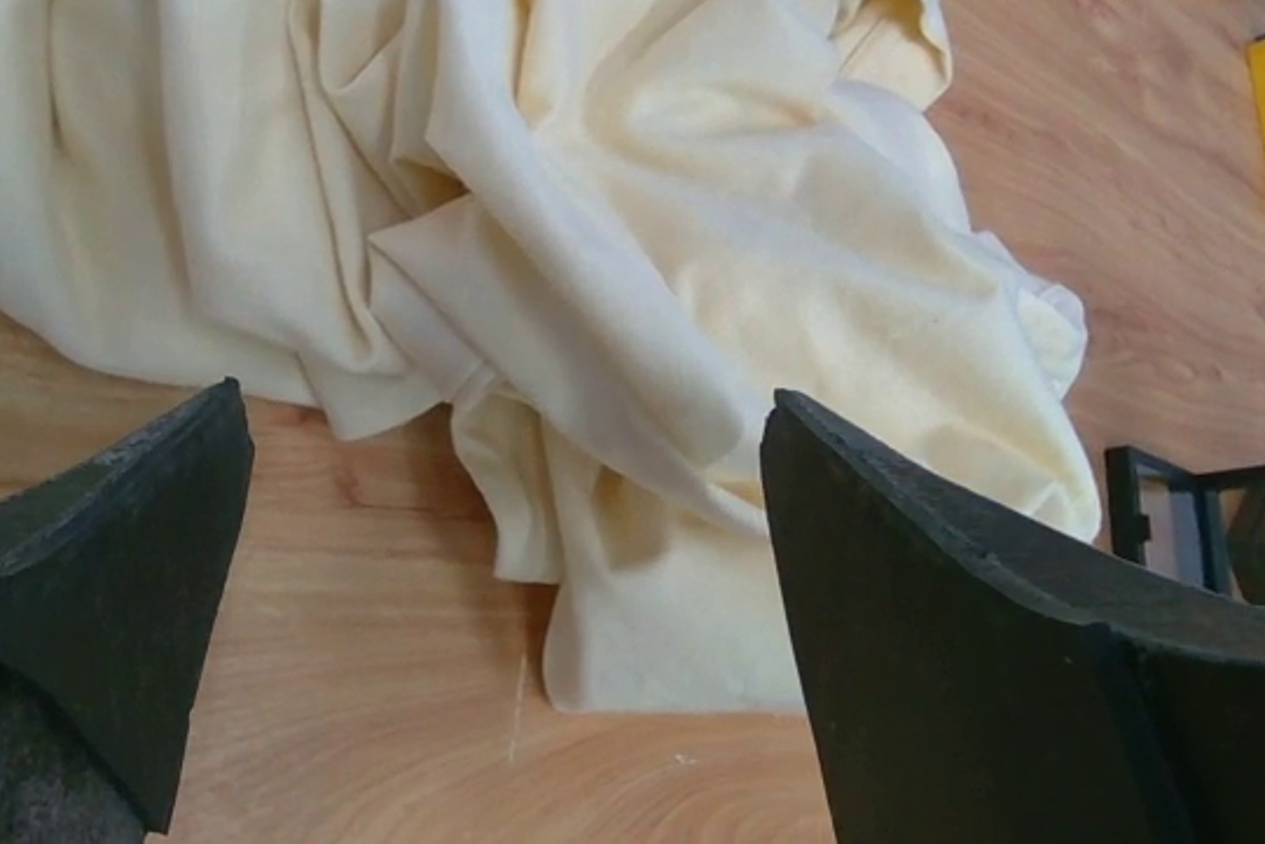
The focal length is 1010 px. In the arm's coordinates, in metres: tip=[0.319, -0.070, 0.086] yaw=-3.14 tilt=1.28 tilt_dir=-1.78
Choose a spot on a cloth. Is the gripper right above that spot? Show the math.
Cloth: pixel (368, 50)
Going straight down, the gripper lands at: (287, 471)
Gap right in the picture: about -0.015 m, ignoring height (the point only appears right of the landing spot because of the viewpoint)
Gap up in the picture: about 0.068 m
Picture right, in the arm's axes = (cos(yaw), sin(yaw)) = (cos(-3.14), sin(-3.14)) = (-1.000, -0.002)
Picture up, in the arm's axes = (-sin(yaw), cos(yaw)) = (0.002, -1.000)
Move = gap right * picture right + gap up * picture up = -0.015 * (-1.000, -0.002) + 0.068 * (0.002, -1.000) = (0.015, -0.068) m
New position = tip + move = (0.319, -0.070) + (0.015, -0.068) = (0.334, -0.138) m
Length of the move = sqrt(0.015^2 + (-0.068)^2) = 0.070 m
Lined up (within 0.02 m)? 0.070 >= 0.02, so no
